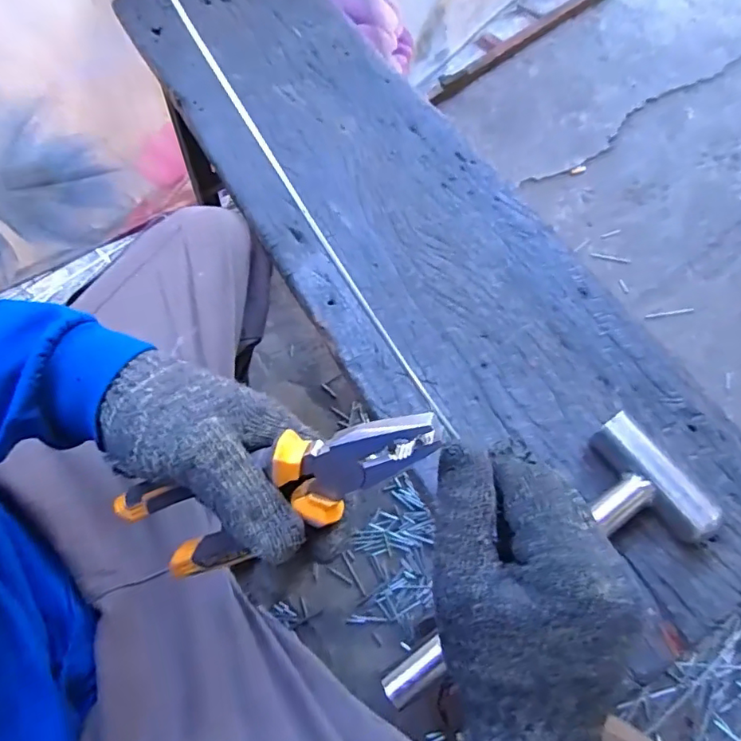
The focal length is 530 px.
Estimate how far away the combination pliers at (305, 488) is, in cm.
27.4
